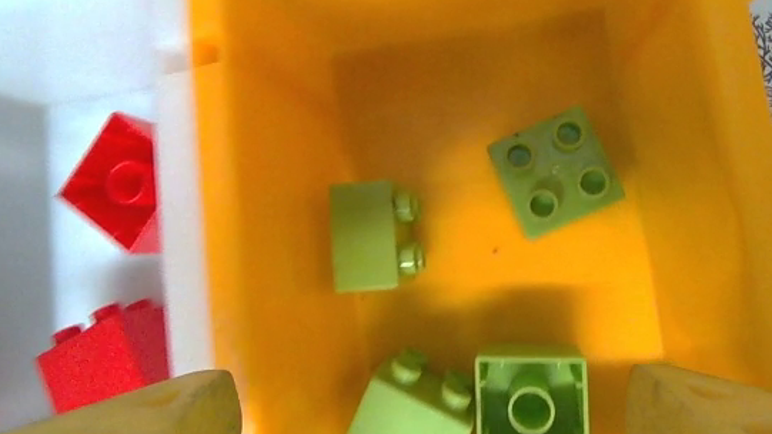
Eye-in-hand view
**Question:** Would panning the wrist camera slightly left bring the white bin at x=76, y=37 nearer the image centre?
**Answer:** yes

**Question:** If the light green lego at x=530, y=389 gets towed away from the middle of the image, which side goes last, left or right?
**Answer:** left

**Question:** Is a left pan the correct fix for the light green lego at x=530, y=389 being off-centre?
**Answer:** no

